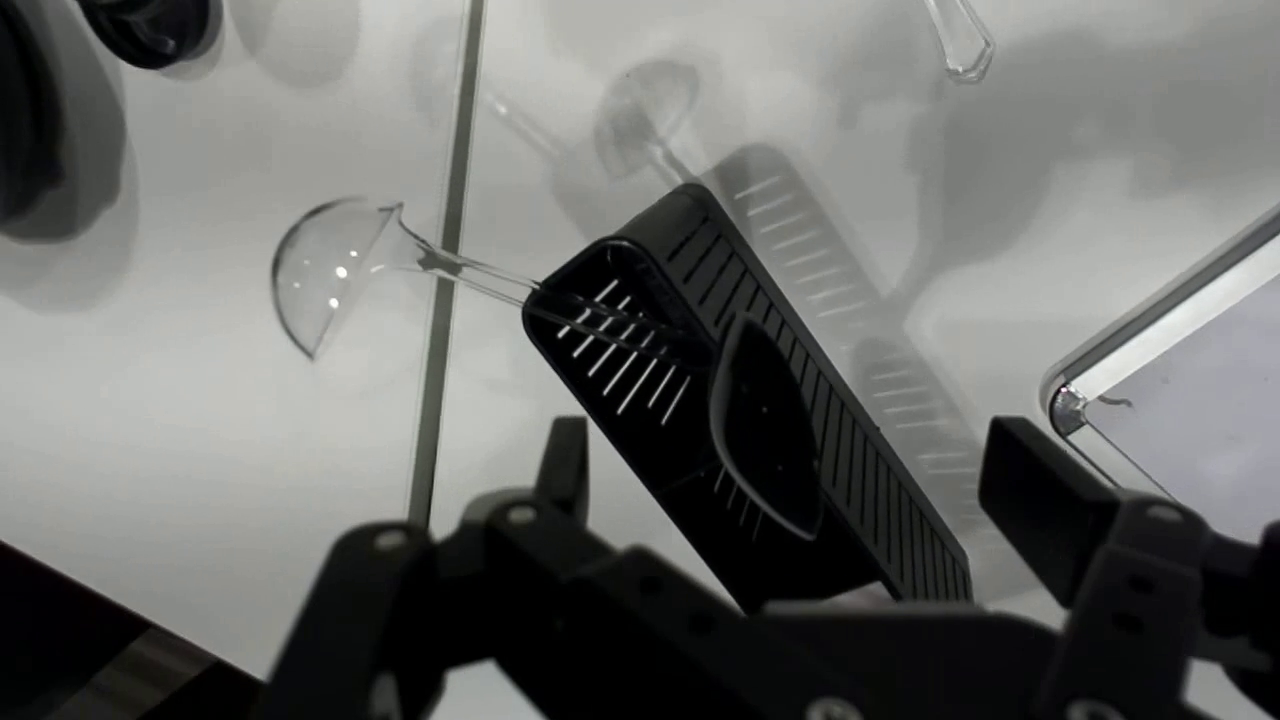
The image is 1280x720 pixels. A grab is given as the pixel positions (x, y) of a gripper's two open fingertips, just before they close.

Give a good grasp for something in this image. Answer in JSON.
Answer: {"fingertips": [[304, 198], [372, 301]]}

